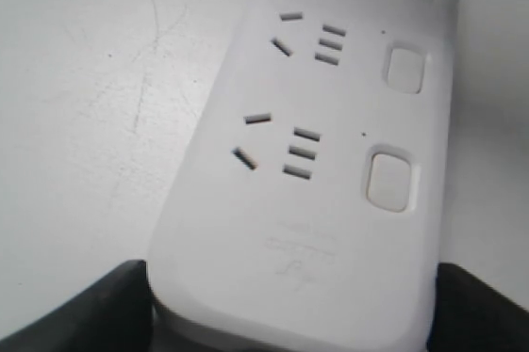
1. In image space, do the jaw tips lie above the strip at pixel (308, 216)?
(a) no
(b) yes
a
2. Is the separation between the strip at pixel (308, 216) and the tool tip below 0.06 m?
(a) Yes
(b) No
a
